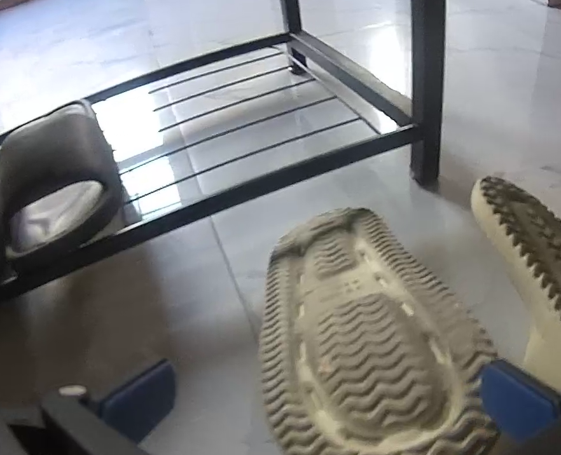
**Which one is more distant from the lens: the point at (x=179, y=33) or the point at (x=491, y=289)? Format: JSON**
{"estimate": "point at (x=179, y=33)"}

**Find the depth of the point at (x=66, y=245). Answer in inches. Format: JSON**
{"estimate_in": 12.9}

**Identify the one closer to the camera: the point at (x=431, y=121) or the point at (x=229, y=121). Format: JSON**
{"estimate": "point at (x=431, y=121)"}

